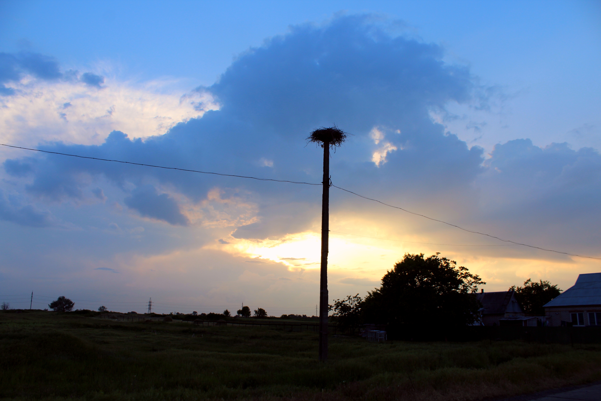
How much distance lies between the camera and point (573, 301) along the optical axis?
4022 centimetres

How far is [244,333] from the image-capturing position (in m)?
45.7

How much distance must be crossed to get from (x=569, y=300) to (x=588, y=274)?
17.1 ft

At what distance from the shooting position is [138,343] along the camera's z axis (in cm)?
2912

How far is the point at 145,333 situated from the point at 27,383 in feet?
98.3

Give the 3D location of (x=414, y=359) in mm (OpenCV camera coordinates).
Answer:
(4952, 6912, 16516)

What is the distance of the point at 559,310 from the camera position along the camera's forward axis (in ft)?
135

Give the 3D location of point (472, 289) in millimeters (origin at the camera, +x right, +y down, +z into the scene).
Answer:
(18558, 9631, 40938)

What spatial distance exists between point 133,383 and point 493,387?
469 inches

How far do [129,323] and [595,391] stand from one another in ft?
186

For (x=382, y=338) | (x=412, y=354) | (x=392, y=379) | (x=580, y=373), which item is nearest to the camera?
(x=392, y=379)

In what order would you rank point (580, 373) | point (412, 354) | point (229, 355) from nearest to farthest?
point (580, 373) → point (412, 354) → point (229, 355)

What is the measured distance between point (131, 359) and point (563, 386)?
18.1 metres

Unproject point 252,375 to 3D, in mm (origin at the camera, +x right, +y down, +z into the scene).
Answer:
(-1810, 6667, 14445)

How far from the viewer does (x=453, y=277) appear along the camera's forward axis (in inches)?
1603

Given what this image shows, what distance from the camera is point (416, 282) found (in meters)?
41.9

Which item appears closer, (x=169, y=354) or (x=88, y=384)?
(x=88, y=384)

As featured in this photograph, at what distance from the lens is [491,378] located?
12.4m

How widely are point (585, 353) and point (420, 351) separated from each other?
838 centimetres

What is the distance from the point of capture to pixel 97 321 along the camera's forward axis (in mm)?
56219

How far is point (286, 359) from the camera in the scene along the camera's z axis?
21.0 metres

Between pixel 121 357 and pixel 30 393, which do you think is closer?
pixel 30 393

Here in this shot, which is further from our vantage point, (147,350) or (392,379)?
(147,350)
